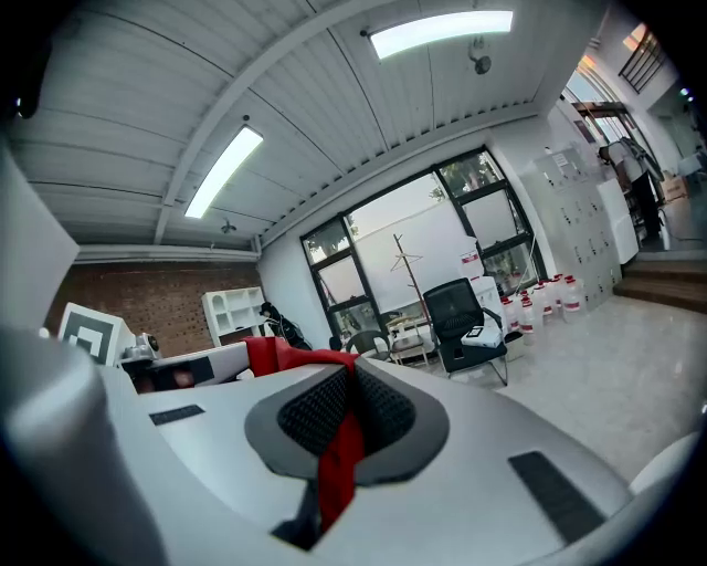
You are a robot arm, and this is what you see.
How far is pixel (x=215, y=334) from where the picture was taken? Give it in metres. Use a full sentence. In this image, the depth of pixel (x=215, y=334) is roughly 2.095 m.
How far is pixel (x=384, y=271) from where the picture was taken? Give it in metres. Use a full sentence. In this image, the depth of pixel (x=384, y=271) is roughly 2.525 m.
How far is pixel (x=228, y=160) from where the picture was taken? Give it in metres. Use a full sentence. In this image, the depth of pixel (x=228, y=160) is roughly 0.970 m.
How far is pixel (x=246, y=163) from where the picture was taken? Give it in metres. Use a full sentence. In this image, the depth of pixel (x=246, y=163) is roughly 1.361 m.
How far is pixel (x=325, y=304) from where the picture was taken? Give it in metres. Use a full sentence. In this image, the depth of pixel (x=325, y=304) is roughly 2.905 m.
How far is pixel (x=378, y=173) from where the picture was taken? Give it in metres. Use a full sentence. In this image, the depth of pixel (x=378, y=173) is roughly 2.080 m.
